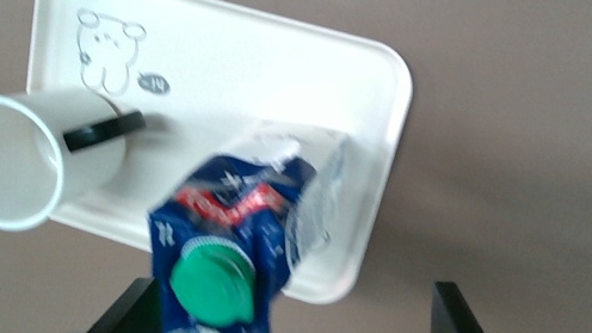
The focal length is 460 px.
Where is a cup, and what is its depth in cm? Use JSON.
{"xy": [24, 152], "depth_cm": 37.5}
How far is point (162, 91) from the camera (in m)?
0.377
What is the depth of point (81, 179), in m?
0.331
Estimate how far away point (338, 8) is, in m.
0.347
